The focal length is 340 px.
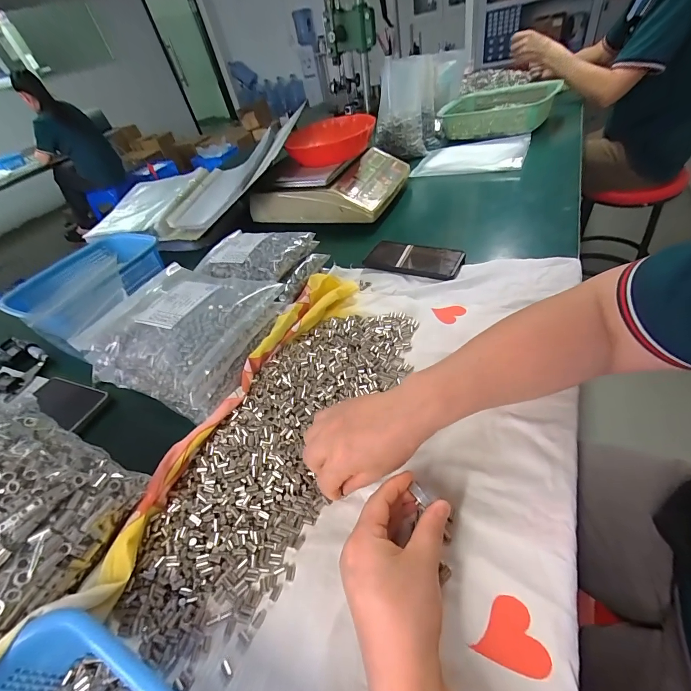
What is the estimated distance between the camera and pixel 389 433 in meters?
0.284

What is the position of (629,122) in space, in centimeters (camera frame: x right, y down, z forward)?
(81.4, -63.8, 97.6)

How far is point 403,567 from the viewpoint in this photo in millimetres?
226

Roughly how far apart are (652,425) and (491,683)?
39.4 centimetres

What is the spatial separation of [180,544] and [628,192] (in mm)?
1518

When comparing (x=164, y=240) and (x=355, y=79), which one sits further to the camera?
(x=355, y=79)

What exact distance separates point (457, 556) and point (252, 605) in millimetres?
175

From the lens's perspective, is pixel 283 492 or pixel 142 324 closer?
pixel 283 492

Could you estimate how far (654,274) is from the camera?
257 mm

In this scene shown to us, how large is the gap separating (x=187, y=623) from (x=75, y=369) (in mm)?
509

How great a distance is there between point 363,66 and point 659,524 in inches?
64.84

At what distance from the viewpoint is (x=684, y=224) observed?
1.173 m

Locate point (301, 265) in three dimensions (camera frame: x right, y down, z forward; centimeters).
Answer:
(-7.2, -13.2, 56.3)

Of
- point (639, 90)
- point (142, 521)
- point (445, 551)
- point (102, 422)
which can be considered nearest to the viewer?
point (445, 551)

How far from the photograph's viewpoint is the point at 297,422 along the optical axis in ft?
1.256

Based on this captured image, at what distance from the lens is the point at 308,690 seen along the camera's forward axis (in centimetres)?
23.9

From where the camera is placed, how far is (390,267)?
0.583 meters

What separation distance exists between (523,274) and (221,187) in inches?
32.22

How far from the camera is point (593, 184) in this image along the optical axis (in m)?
1.109

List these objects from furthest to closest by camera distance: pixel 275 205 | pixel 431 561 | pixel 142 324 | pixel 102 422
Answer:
pixel 275 205
pixel 102 422
pixel 142 324
pixel 431 561

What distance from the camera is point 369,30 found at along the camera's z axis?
4.018ft

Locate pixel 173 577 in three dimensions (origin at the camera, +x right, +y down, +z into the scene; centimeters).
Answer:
(-15.2, 20.5, 30.1)

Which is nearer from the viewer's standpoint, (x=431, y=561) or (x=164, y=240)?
(x=431, y=561)
